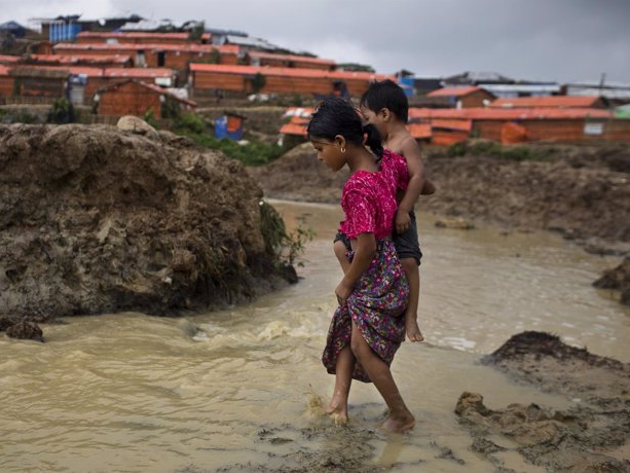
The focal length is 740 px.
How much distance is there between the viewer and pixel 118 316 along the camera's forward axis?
6.09m

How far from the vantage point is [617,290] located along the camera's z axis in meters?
10.7

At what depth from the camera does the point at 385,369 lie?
144 inches

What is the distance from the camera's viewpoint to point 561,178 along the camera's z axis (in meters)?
21.7

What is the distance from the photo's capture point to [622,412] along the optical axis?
4.53 metres

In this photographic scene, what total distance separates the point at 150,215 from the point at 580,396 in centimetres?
399

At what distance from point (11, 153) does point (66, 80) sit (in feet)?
108

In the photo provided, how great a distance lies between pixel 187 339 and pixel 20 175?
7.50 ft

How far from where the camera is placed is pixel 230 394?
163 inches

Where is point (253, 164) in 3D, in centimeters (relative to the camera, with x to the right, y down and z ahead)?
(-254, -299, 3062)

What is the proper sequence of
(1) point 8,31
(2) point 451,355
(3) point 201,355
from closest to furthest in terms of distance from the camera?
(3) point 201,355 → (2) point 451,355 → (1) point 8,31

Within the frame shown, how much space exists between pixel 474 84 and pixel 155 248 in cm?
5204

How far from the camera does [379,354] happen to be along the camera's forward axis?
3624 millimetres

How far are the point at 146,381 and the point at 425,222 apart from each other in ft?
53.1

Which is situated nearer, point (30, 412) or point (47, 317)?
point (30, 412)

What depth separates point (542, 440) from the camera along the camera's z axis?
367cm

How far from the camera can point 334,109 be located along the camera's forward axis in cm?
362

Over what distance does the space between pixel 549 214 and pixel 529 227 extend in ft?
2.88

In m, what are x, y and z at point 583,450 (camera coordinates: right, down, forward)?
(1.30, 1.04, 3.62)

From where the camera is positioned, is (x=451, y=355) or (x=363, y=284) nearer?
(x=363, y=284)

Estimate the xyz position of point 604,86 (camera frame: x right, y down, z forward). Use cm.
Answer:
(1806, -932, 4664)

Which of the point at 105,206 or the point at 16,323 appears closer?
the point at 16,323

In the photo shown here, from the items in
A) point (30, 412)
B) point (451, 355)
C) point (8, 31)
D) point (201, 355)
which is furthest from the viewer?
point (8, 31)
